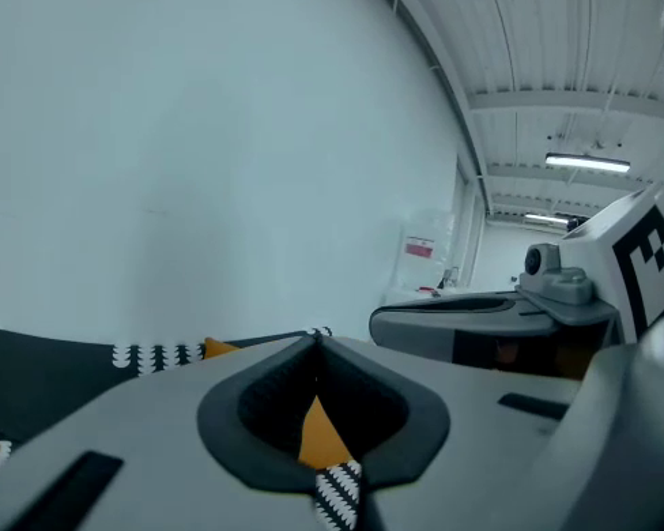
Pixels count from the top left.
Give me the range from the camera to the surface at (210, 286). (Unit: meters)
Its depth is about 0.564 meters.
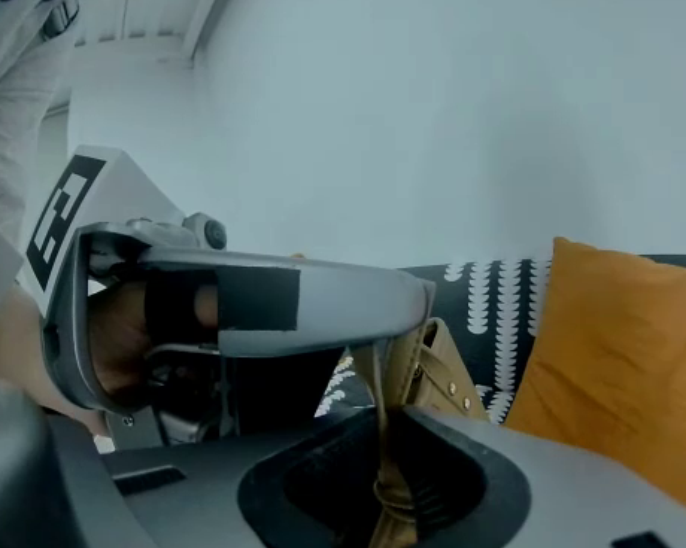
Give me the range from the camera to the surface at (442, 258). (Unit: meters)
Its depth is about 0.574 meters.
